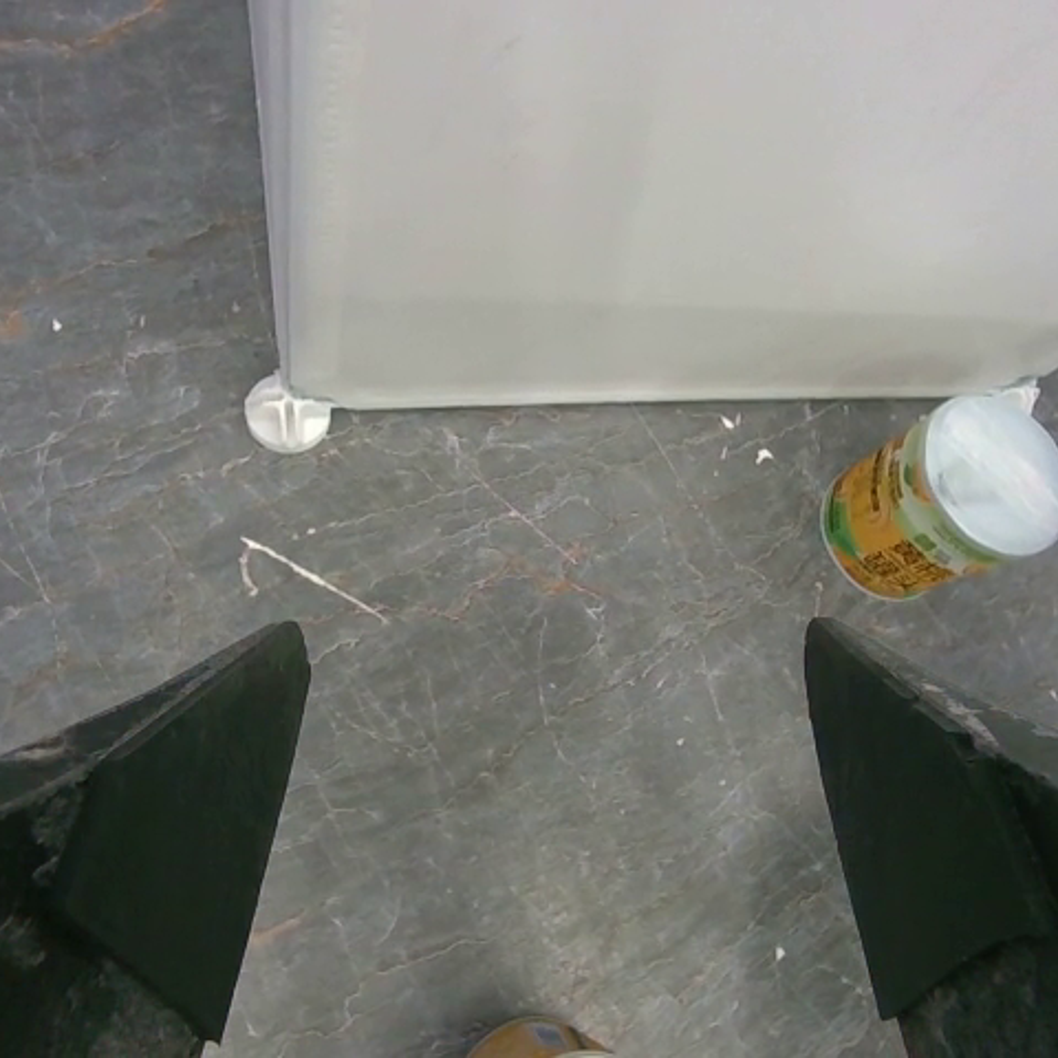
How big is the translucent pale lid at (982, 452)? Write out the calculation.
True size ≈ 7.4 cm
Edges: (949, 401), (1045, 546)
Size in the image = √((1045 - 949)² + (546 - 401)²) = 174 px
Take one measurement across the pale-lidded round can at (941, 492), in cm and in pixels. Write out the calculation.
True size ≈ 7.0 cm
Edges: (917, 424), (970, 573)
Size in the image = √((970 - 917)² + (573 - 424)²) = 158 px
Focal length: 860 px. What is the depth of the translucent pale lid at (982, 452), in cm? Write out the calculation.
Depth = focal length · true size / size in the image = 860 · 7.4 / 174 = 36.6 cm
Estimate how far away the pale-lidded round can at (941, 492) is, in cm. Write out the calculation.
Depth = focal length · true size / size in the image = 860 · 7.0 / 158 = 38.1 cm
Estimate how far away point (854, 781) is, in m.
0.122
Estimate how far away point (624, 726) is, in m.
0.375
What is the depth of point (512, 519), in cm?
39.1
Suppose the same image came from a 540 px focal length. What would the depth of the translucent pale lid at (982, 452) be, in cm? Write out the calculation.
Depth = focal length · true size / size in the image = 540 · 7.4 / 174 = 23.0 cm
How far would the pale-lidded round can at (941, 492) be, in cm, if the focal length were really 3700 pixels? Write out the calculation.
Depth = focal length · true size / size in the image = 3700 · 7.0 / 158 = 163.9 cm
